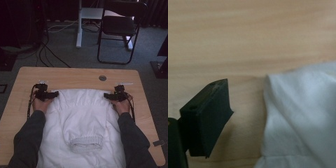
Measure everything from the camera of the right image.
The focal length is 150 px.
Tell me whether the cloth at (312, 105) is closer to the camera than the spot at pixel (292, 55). Yes
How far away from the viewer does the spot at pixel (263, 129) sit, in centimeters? 10.9
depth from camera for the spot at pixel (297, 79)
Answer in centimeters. 10.8
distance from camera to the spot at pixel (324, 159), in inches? 3.3
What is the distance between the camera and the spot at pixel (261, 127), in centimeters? 10.9
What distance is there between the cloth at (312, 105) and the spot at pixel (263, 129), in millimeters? 39
